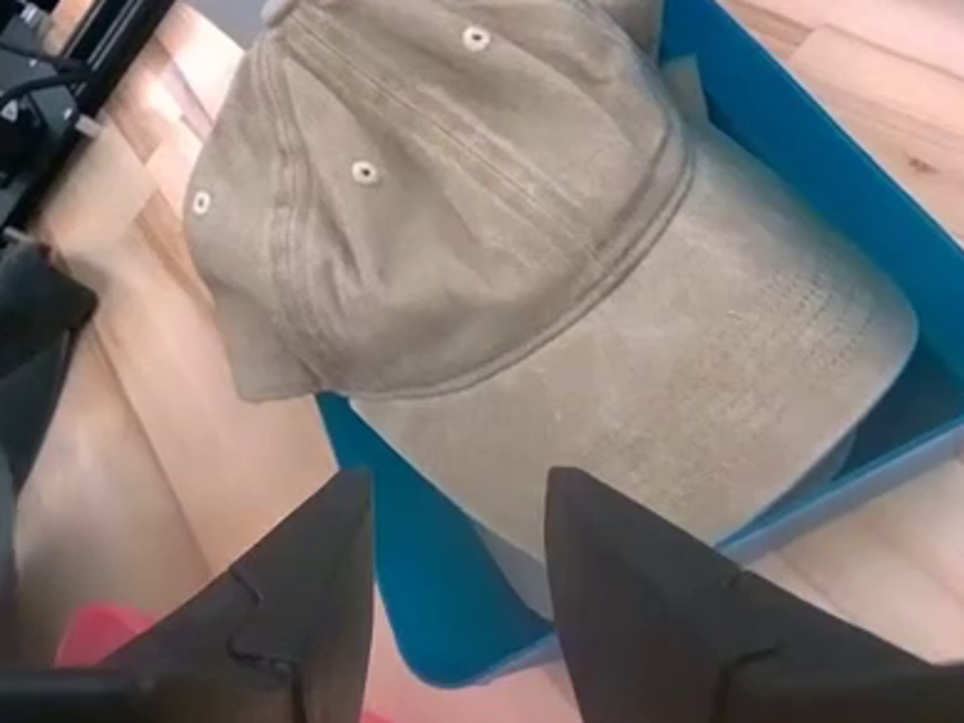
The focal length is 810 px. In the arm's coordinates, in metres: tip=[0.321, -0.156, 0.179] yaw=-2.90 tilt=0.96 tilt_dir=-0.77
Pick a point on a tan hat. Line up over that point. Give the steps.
Tan hat: pixel (520, 262)
Where the gripper would land: (787, 621)
Error right in the image ≈ -0.035 m
Error up in the image ≈ 0.093 m
Image right, in the arm's axes = (cos(yaw), sin(yaw)) = (cos(-2.90), sin(-2.90)) = (-0.971, -0.239)
Image up, in the arm's axes = (-sin(yaw), cos(yaw)) = (0.239, -0.971)
Move = error right * image right + error up * image up = -0.035 * (-0.971, -0.239) + 0.093 * (0.239, -0.971) = (0.056, -0.082) m
Goal = tip + move = (0.321, -0.156) + (0.056, -0.082) = (0.377, -0.238) m
Distance to move = sqrt(0.056^2 + (-0.082)^2) = 0.099 m
Lined up before the move (within 0.02 m)? 0.099 >= 0.02, so no
